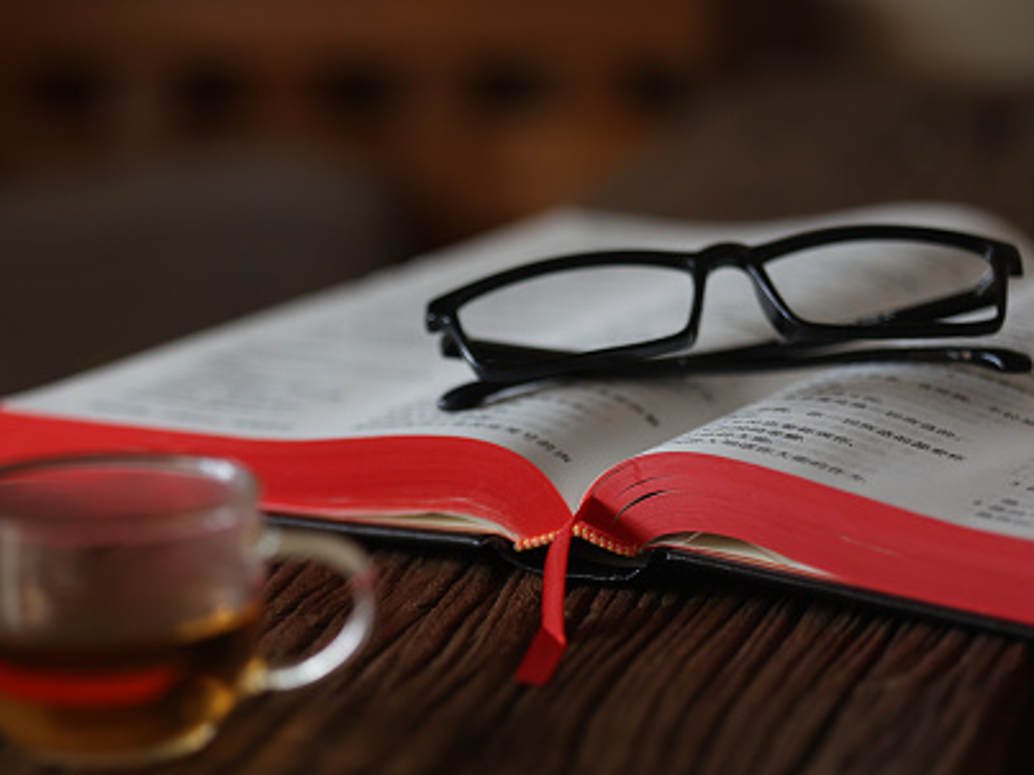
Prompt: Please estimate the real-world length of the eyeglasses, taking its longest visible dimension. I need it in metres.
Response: About 0.147 m

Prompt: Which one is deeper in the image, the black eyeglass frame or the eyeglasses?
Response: The eyeglasses

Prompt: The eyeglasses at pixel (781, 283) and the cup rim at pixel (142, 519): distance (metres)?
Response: About 0.263 m

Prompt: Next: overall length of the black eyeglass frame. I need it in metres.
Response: About 0.130 m

